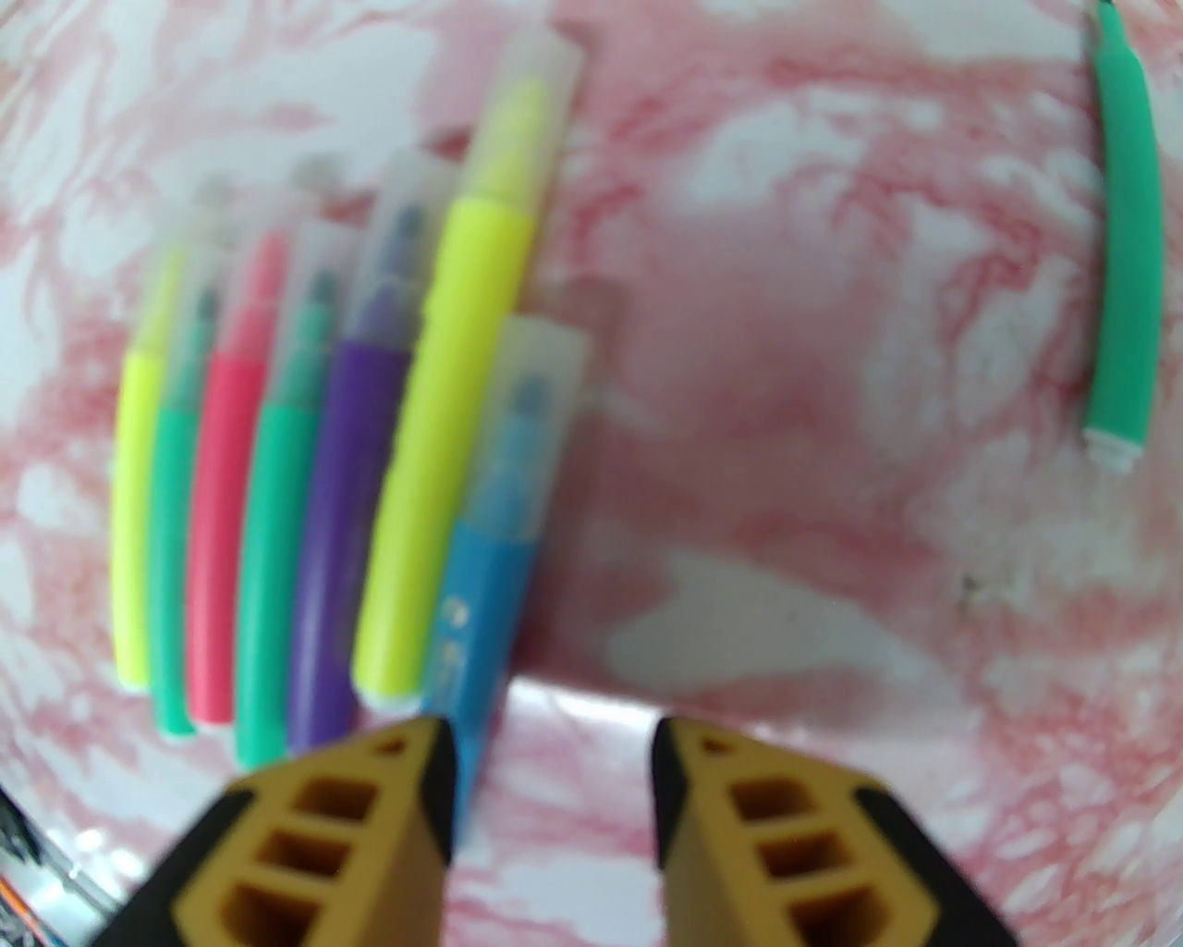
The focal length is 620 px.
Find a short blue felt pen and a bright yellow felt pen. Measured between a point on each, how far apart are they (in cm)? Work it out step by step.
Short blue felt pen: at (485, 602), depth ≈ 10.3 cm
Bright yellow felt pen: at (444, 463), depth ≈ 10.3 cm
Difference across the image ≈ 2.5 cm
Depth difference = 10.3 - 10.3 = 0.0 cm
Straight-line distance = sqrt(difference across the image^2 + depth difference^2) = sqrt(2.5^2 + 0.0^2) = 2.5 cm
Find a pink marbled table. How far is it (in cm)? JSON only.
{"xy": [786, 555], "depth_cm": 10.4}
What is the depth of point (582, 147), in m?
0.104
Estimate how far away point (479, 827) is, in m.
0.125
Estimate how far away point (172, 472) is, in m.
0.118
